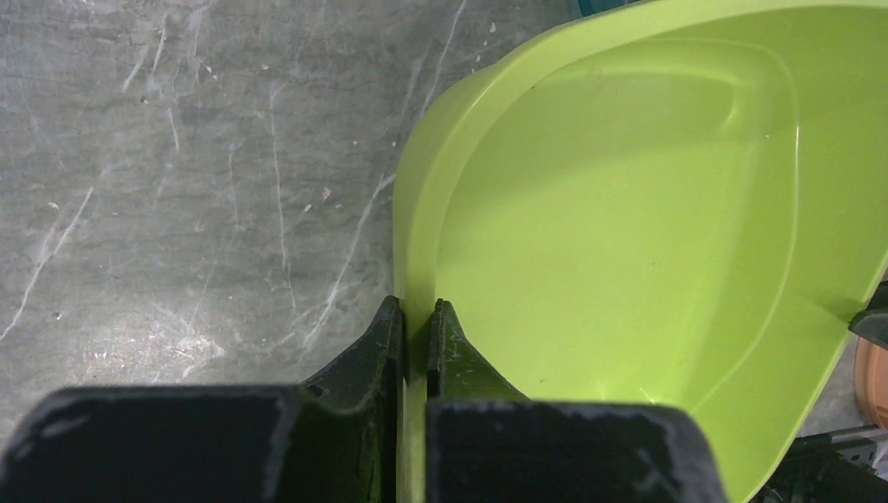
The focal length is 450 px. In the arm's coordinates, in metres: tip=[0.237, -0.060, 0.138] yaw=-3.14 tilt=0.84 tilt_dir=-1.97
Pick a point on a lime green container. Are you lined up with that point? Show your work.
Lime green container: pixel (642, 182)
Going straight down, the gripper lands at: (346, 256)
Gap right in the picture ≈ 0.135 m
Gap up in the picture ≈ 0.044 m
Picture right, in the arm's axes = (cos(yaw), sin(yaw)) = (cos(-3.14), sin(-3.14)) = (-1.000, -0.002)
Picture up, in the arm's axes = (-sin(yaw), cos(yaw)) = (0.002, -1.000)
Move = gap right × picture right + gap up × picture up = 0.135 × (-1.000, -0.002) + 0.044 × (0.002, -1.000) = (-0.135, -0.044) m
Goal = tip + move = (0.237, -0.060) + (-0.135, -0.044) = (0.102, -0.104) m
Length of the move = √((-0.135)² + (-0.044)²) = 0.142 m
Lined up (within 0.02 m)? 0.142 ≥ 0.02, so no
